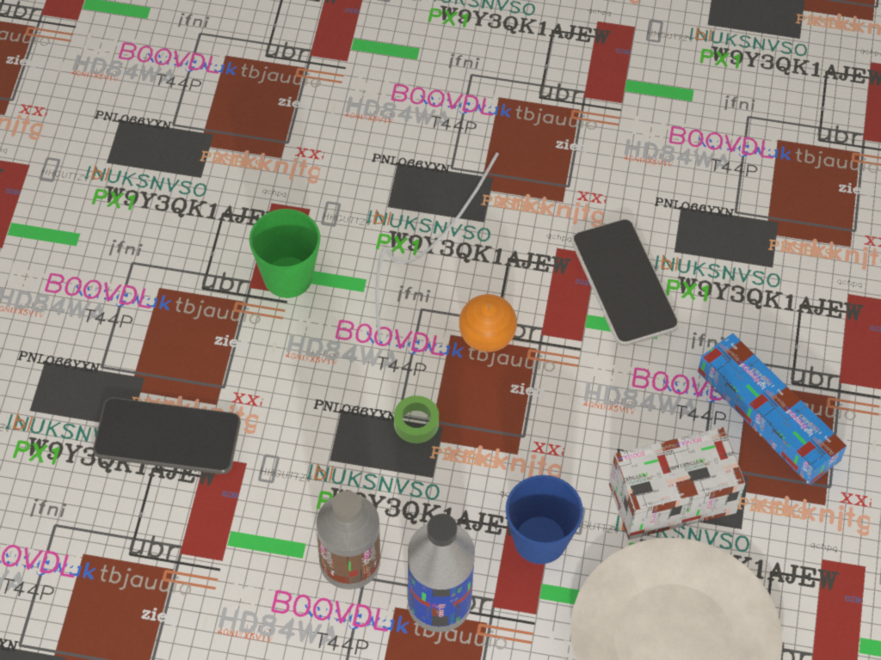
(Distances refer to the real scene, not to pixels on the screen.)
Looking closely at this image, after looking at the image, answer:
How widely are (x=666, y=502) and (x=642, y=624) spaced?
0.132 metres

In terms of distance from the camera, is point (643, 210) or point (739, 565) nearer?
point (739, 565)

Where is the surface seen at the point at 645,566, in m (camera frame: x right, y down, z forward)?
(0.219, 0.253, 2.329)

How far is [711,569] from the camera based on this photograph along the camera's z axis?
232.8cm

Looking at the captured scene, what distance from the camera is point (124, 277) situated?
2516 millimetres

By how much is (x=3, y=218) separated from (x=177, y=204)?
203 millimetres

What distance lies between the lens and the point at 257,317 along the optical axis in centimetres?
249.1

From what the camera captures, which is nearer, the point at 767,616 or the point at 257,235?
the point at 767,616

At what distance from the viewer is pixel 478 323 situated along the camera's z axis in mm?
2427

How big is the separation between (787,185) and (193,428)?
2.507 feet

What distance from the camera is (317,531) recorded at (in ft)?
7.412

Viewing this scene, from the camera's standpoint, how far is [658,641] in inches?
90.34

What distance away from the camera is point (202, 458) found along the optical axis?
239.0 cm

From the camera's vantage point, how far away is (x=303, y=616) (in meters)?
2.307

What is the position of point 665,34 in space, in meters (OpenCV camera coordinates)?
(0.279, -0.366, 2.705)

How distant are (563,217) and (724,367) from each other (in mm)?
283

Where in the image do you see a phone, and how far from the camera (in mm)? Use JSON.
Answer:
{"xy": [625, 282], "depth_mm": 2513}
